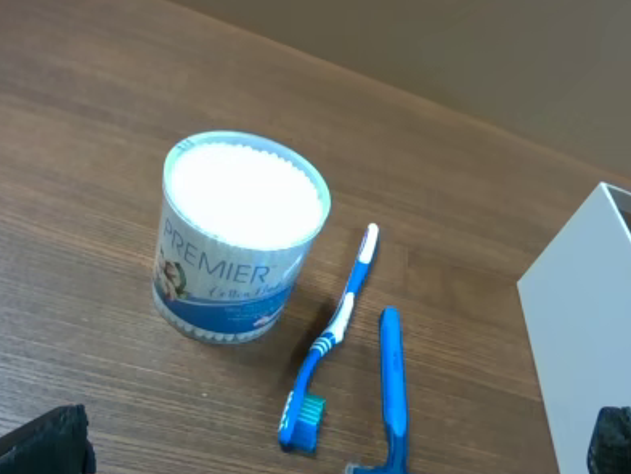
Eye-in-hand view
The container @ column 222, row 278 is located 15.4 centimetres from the end effector's fingertips.
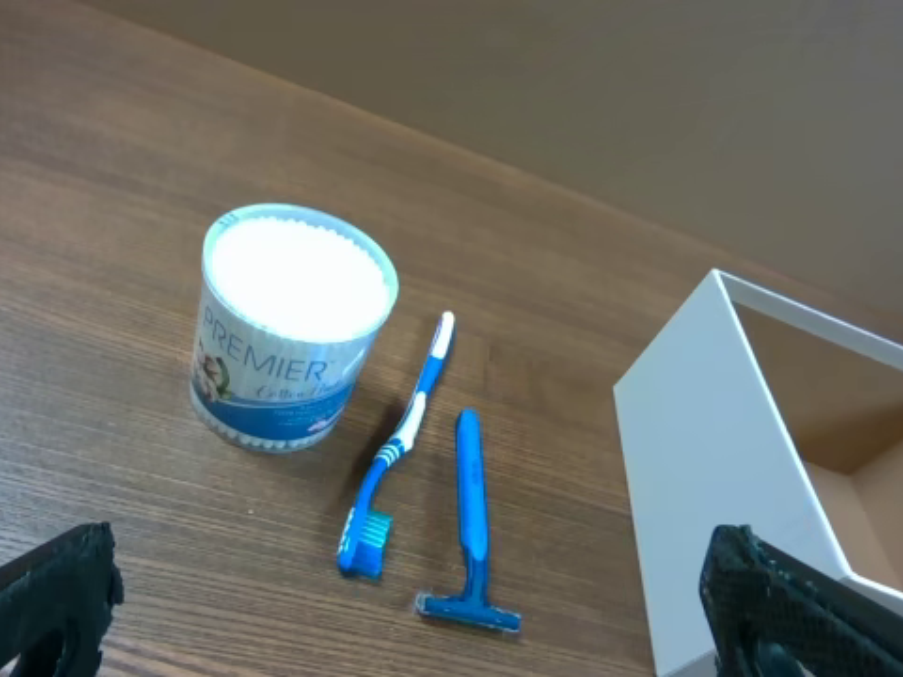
The toothbrush @ column 367, row 525 is located 16.5 centimetres from the end effector's fingertips.
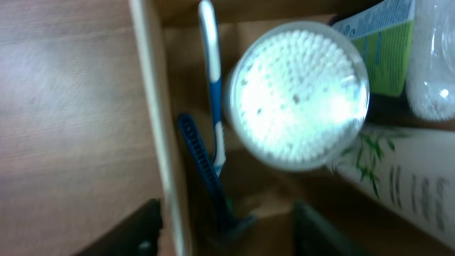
The container @ column 263, row 189 is located 13.1 centimetres from the end effector's fingertips.
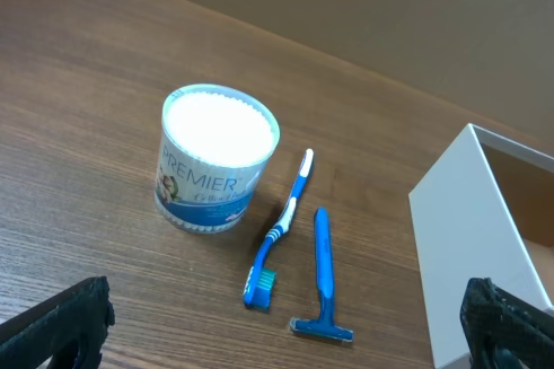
The container @ column 203, row 189 is located 15.4 centimetres from the end effector's fingertips.
